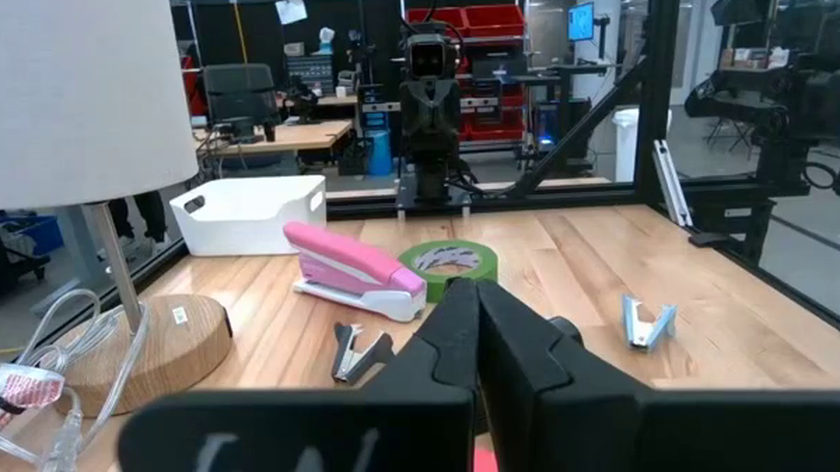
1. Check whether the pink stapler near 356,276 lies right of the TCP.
nope
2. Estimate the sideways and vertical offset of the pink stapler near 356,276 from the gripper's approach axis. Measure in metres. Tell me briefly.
Go 0.095 m left and 0.157 m down.
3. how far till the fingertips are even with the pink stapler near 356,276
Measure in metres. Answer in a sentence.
The axial distance from the jaws to the pink stapler near 356,276 is 0.329 m.
